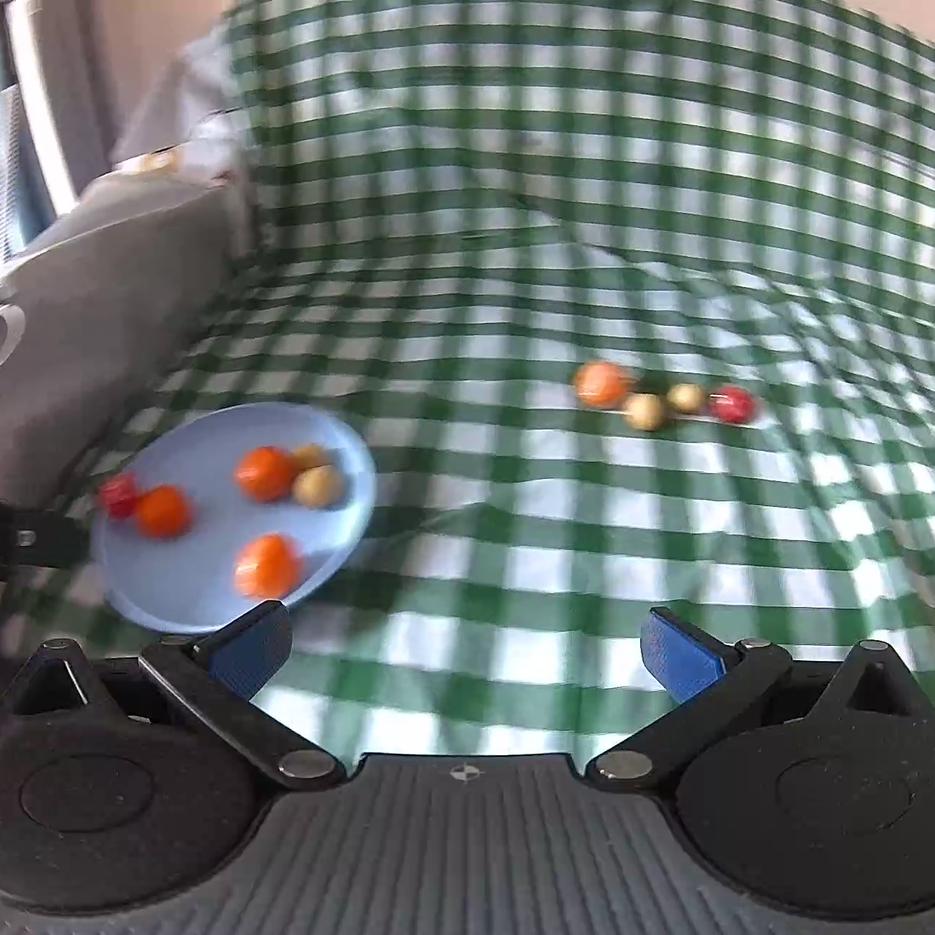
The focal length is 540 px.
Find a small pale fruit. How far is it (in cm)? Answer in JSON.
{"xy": [319, 488], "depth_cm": 34.1}
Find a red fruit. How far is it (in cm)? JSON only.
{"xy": [731, 403], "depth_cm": 39.6}
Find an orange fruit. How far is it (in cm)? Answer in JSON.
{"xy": [267, 569], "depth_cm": 28.5}
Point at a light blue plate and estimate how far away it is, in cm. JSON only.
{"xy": [171, 585], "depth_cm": 30.0}
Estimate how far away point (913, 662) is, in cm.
22.7
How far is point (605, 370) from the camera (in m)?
0.404
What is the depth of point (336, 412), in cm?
42.1
